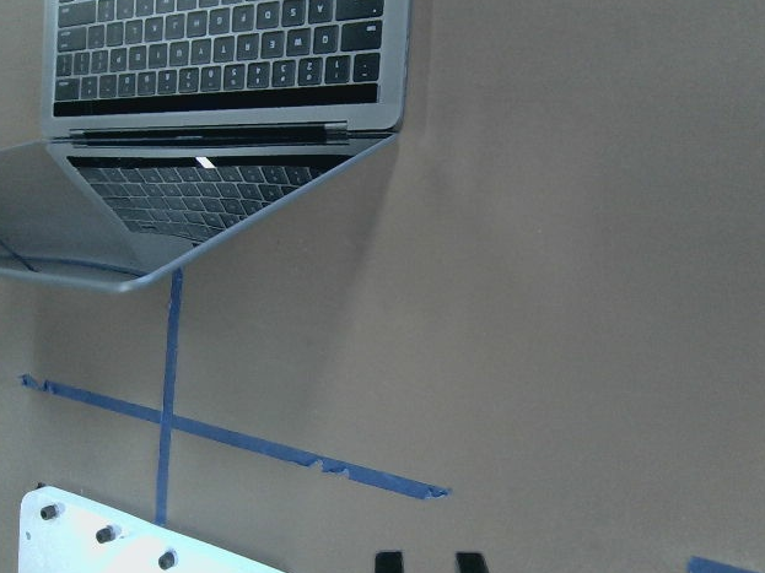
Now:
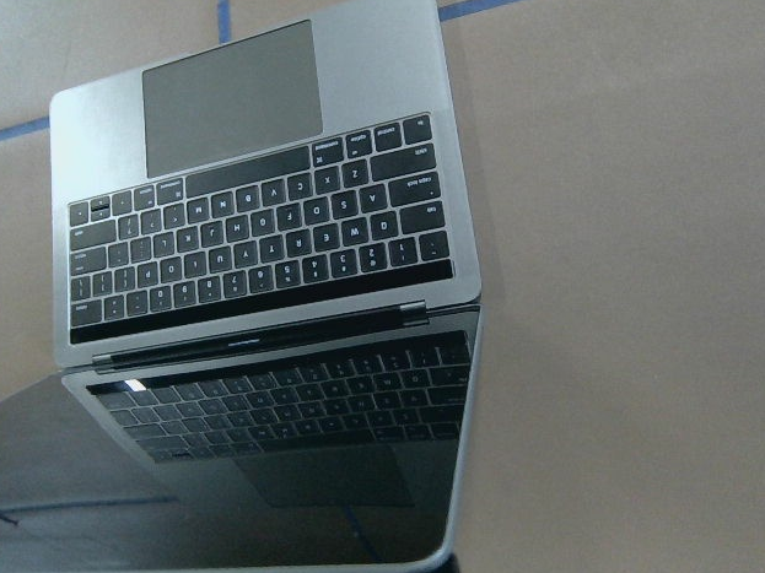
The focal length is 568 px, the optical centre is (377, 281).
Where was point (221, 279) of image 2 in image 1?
[178, 73]
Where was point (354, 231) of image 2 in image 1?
[298, 41]
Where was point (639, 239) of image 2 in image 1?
[563, 90]
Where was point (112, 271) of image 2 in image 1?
[90, 52]
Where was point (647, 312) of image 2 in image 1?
[550, 166]
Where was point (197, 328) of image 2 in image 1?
[153, 117]
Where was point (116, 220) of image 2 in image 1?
[96, 1]
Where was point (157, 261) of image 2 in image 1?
[127, 48]
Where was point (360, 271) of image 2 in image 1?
[296, 84]
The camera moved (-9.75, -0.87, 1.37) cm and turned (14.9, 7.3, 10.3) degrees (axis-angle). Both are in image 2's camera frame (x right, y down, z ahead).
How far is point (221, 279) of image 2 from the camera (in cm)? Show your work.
In image 1: (178, 73)
Lens distortion: small
Without the rotation = (178, 73) rotated by (-14.9, -7.3, -10.3) degrees = (84, 266)
Shift in x = 84 − 221 = -137 px
Pixels from centre = 84 − 377 = -293 px
Depth = (focal length × move right − pixels from centre × move ahead) ÷ shift = (568 × (-9.75) − (-293) × 1.37) ÷ (-137) = (-5538 − (-401.41)) ÷ (-137) = -5136.59 ÷ (-137) = 37.5 cm
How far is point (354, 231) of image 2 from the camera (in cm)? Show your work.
In image 1: (298, 41)
Lens distortion: small
Without the rotation = (298, 41) rotated by (-14.9, -7.3, -10.3) degrees = (203, 219)
Shift in x = 203 − 354 = -151 px
Pixels from centre = 203 − 377 = -174 px
Depth = (focal length × move right − pixels from centre × move ahead) ÷ shift = (568 × (-9.75) − (-174) × 1.37) ÷ (-151) = (-5538 − (-238.38)) ÷ (-151) = -5299.62 ÷ (-151) = 35.1 cm
